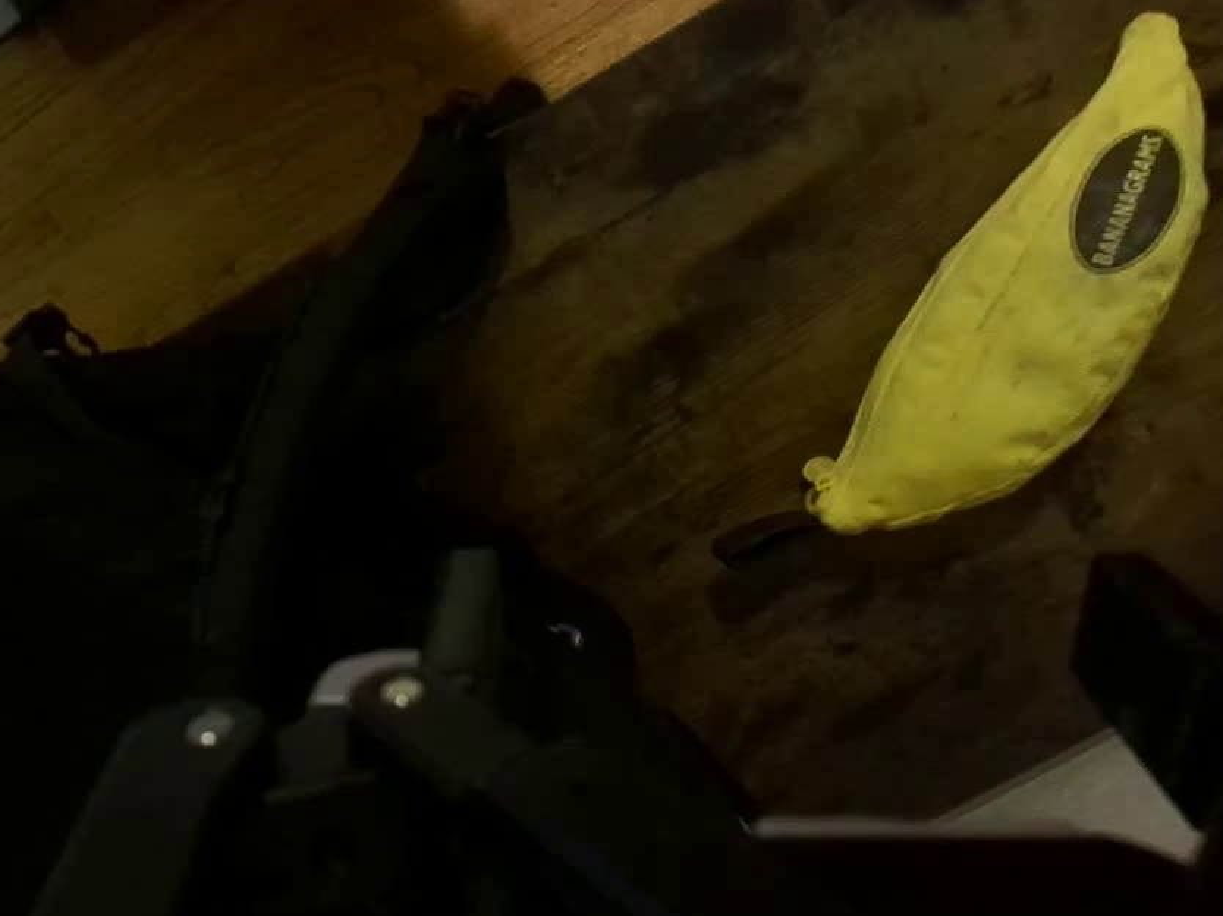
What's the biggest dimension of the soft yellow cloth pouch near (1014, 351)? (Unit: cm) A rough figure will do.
19
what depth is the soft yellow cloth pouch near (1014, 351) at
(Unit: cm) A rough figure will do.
38
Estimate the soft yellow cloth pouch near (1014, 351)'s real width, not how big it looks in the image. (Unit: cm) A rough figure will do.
8
